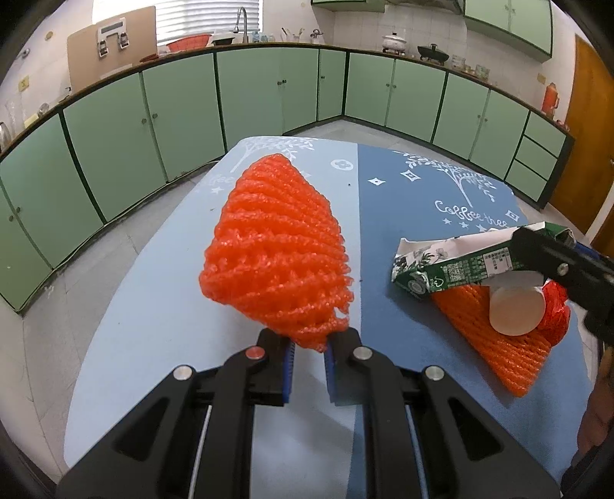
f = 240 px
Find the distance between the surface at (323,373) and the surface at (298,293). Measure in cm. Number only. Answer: 9.4
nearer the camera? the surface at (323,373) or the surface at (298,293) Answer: surface at (298,293)
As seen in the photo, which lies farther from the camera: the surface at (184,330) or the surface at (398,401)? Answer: surface at (184,330)
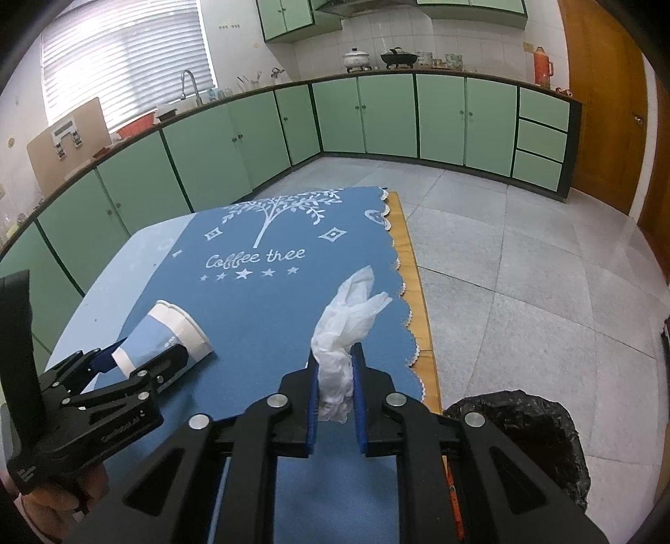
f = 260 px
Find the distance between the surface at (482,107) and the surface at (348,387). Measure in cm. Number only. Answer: 188.1
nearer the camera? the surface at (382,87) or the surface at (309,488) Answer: surface at (309,488)
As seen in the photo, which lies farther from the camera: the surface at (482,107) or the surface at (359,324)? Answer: surface at (482,107)
